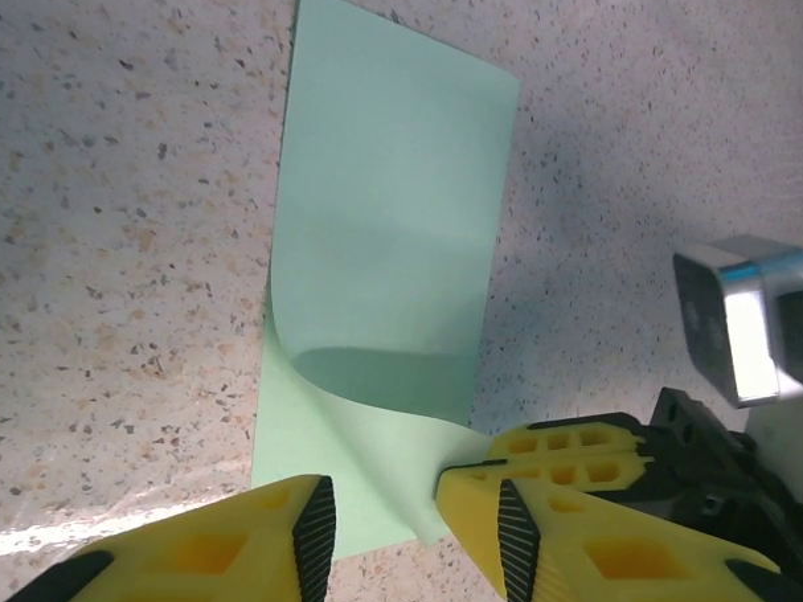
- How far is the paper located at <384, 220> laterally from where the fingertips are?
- Left 0.5 inches
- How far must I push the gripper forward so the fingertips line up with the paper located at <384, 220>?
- 4.5 inches
